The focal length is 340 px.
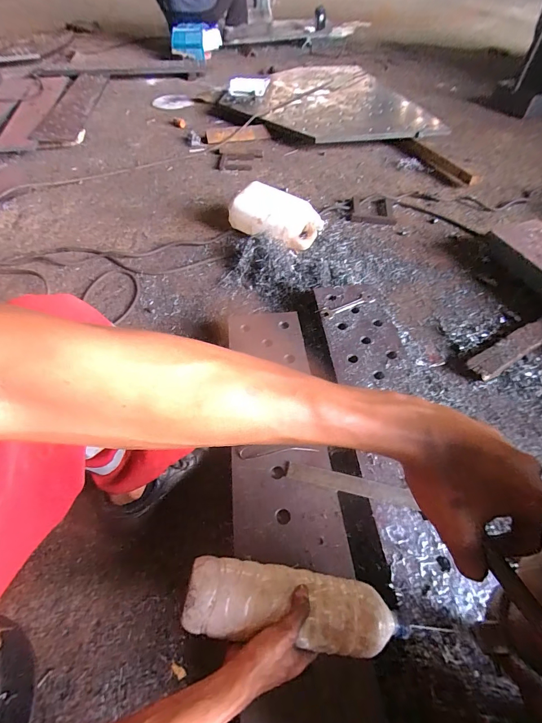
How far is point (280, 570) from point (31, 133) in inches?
89.59

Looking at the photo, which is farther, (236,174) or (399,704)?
(236,174)

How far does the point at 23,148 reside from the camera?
167.1 centimetres

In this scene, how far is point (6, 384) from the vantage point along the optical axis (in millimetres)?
168

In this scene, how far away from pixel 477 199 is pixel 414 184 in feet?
0.85

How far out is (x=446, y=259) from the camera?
1.19 m

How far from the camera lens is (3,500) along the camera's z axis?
1.056ft

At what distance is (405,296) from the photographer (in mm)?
1076

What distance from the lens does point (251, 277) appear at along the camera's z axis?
3.584 feet

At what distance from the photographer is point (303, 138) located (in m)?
1.64

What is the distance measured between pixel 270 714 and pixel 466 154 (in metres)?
2.18

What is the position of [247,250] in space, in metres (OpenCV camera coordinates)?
(-0.078, -0.362, 1.101)

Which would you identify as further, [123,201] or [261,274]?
[123,201]

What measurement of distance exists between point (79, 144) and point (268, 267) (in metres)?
1.39

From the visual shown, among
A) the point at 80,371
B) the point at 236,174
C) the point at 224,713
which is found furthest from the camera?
the point at 236,174

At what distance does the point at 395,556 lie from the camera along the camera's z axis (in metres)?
0.58

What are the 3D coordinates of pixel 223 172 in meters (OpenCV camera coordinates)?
(-0.219, -0.869, 1.539)

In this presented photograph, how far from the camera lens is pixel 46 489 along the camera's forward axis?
1.146 ft

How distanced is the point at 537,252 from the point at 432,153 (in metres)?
0.82

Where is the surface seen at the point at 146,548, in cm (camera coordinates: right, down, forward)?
(-24.2, 36.4, 66.3)

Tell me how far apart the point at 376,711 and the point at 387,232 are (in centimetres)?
128.0

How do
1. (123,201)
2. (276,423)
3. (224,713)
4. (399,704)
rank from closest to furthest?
(276,423) → (224,713) → (399,704) → (123,201)
